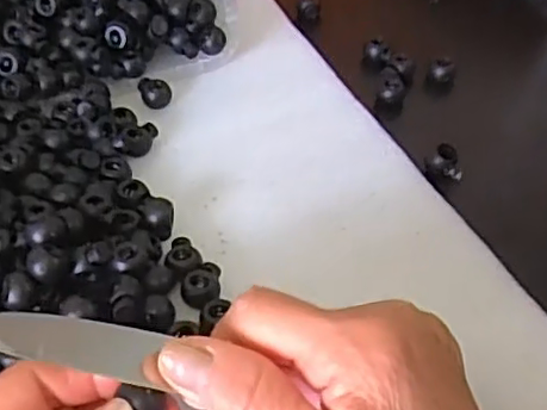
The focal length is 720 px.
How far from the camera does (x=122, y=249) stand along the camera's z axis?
1.063 ft

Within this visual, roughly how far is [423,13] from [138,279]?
318mm

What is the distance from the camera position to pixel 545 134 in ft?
1.743

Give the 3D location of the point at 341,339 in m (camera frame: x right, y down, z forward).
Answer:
(0.021, 0.042, 0.225)

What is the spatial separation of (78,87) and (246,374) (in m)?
0.253

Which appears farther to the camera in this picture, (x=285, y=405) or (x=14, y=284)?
(x=14, y=284)

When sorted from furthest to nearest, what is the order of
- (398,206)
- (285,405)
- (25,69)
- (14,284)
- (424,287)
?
1. (25,69)
2. (398,206)
3. (424,287)
4. (14,284)
5. (285,405)

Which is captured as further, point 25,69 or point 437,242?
point 25,69

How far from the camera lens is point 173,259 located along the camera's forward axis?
33.5 centimetres

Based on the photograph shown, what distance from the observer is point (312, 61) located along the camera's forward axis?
46.0 centimetres

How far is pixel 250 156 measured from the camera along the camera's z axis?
1.317 feet

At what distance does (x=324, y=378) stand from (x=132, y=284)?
0.379 ft

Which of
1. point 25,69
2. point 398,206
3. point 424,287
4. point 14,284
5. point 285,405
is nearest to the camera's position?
point 285,405

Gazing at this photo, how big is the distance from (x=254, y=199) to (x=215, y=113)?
0.242ft

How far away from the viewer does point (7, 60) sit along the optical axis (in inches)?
16.49

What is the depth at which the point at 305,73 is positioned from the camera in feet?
1.480

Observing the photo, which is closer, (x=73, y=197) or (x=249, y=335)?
(x=249, y=335)

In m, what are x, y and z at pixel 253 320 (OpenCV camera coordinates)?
(-0.007, 0.039, 0.243)

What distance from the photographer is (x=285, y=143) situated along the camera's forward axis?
1.342ft

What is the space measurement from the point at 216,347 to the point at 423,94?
28.6 centimetres

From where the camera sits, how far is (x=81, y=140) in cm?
39.2

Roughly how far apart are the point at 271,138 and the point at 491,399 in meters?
0.186

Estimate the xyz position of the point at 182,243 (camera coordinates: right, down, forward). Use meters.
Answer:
(-0.044, 0.019, 0.346)
